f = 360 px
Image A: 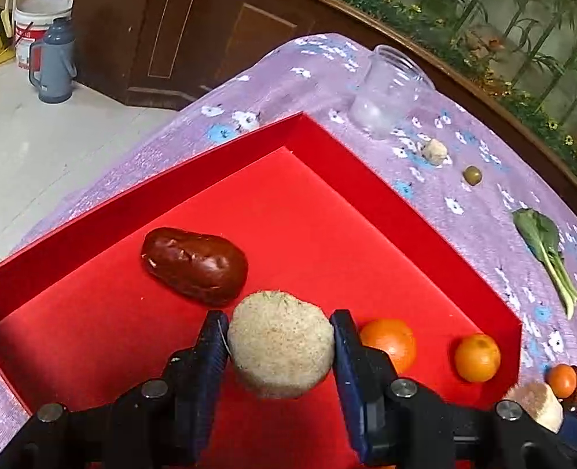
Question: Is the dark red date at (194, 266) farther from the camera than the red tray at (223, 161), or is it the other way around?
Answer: The red tray.

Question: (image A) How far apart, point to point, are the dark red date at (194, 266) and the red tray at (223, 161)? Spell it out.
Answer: Seventy-six millimetres.

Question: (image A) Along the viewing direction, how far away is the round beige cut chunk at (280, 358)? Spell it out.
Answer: One hundred one millimetres.

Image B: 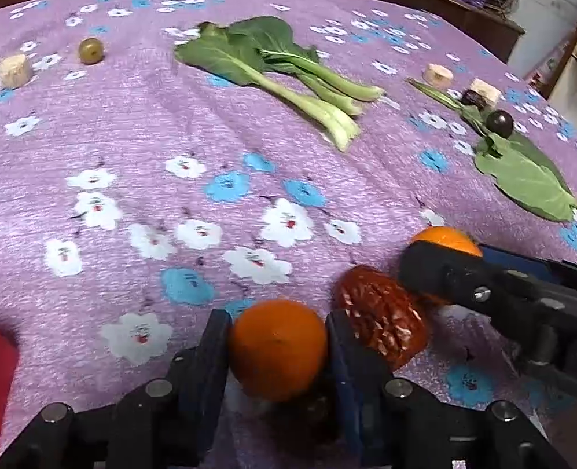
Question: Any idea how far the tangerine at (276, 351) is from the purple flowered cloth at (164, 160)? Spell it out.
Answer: One hundred twenty-five millimetres.

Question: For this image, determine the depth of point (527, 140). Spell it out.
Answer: Two hundred eighty-eight millimetres.

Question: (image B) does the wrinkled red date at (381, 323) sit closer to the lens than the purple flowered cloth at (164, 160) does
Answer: Yes.

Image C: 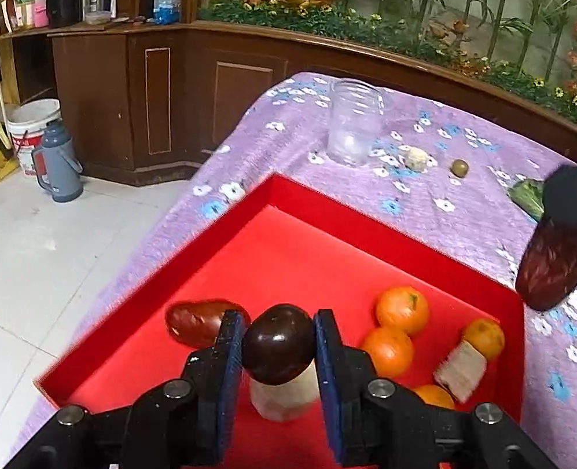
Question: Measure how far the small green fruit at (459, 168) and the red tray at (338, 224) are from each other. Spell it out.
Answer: Two hundred fifty-seven millimetres.

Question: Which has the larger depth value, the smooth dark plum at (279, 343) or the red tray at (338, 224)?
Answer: The red tray.

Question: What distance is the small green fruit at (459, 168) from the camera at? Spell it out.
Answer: Four hundred thirty-six millimetres.

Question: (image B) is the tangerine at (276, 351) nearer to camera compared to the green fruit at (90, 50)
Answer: Yes.

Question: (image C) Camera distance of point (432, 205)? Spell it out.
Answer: Three hundred sixty-nine millimetres.

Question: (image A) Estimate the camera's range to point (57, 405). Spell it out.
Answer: Sixty-six millimetres.

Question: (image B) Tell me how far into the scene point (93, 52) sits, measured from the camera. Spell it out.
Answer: Two hundred thirty-six millimetres.

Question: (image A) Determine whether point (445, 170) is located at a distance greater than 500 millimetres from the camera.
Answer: No.

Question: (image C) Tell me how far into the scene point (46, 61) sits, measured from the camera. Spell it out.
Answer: One thousand four hundred thirty-eight millimetres.

